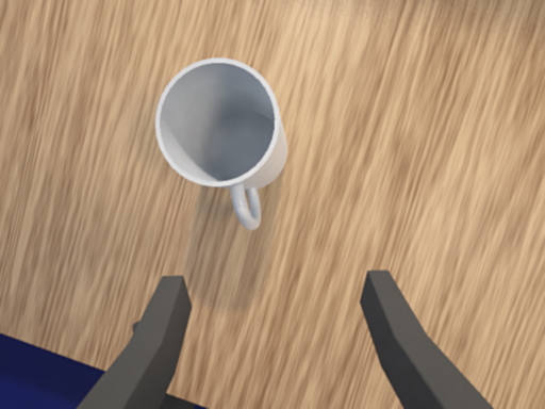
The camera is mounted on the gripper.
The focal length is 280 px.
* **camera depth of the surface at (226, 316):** 300 millimeters
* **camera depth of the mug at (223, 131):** 290 millimeters
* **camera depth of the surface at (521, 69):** 264 millimeters
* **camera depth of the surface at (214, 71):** 195 millimeters
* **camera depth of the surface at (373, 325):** 93 millimeters
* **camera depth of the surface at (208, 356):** 303 millimeters
